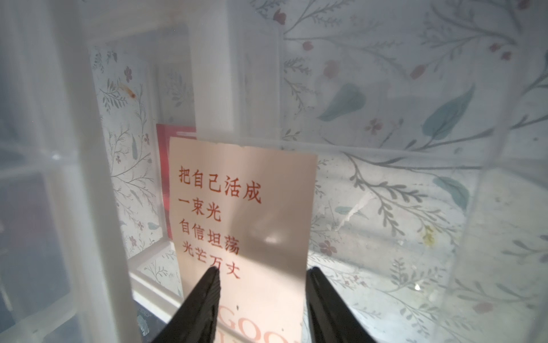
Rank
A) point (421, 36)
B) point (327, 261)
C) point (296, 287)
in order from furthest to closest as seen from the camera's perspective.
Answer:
point (327, 261), point (421, 36), point (296, 287)

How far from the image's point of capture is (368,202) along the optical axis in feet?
0.485

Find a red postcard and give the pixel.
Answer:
(165, 166)

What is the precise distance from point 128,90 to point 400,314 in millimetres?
360

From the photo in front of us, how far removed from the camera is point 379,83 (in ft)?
0.426

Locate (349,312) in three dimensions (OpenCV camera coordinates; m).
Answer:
(0.028, 0.045, 0.065)

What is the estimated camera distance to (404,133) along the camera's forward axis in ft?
0.424

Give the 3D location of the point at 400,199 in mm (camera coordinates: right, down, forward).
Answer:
(97, 21, 138)

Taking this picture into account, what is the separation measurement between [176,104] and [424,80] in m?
0.220

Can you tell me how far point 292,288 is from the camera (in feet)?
0.315

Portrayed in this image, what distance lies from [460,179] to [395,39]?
0.092m

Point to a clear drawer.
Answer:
(385, 222)

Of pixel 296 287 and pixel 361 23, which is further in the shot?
pixel 361 23

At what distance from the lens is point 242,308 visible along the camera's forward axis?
0.378 ft

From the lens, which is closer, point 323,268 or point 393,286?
point 393,286

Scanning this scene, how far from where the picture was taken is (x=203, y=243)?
0.119 m

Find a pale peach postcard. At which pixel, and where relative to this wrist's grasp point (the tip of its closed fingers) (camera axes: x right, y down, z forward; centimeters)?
(243,226), offset (-1.3, -2.2, 0.8)

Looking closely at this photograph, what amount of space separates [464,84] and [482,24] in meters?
0.029

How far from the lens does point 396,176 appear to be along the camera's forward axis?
0.446 ft

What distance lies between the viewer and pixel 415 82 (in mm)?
121
